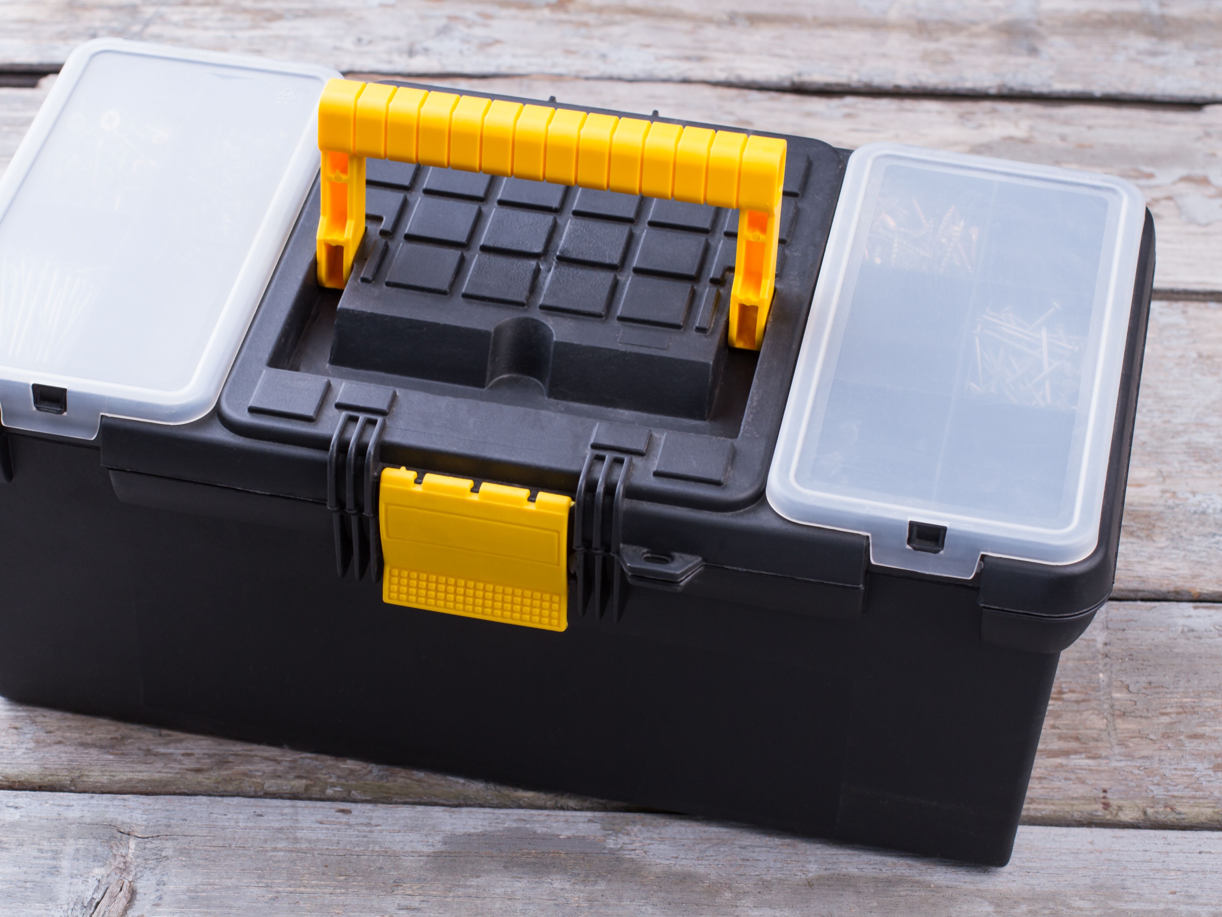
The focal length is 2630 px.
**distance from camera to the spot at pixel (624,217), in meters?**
Its depth is about 0.838 meters.

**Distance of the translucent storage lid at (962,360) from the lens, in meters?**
Around 0.811 meters.

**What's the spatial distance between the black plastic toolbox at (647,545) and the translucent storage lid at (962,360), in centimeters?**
My estimate is 11.9 centimeters.

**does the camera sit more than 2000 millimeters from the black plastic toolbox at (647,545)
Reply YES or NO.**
NO.

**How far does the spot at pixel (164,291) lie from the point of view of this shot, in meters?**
I'd say 0.830 meters.

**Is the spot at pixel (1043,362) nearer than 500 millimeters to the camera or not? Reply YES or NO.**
NO.

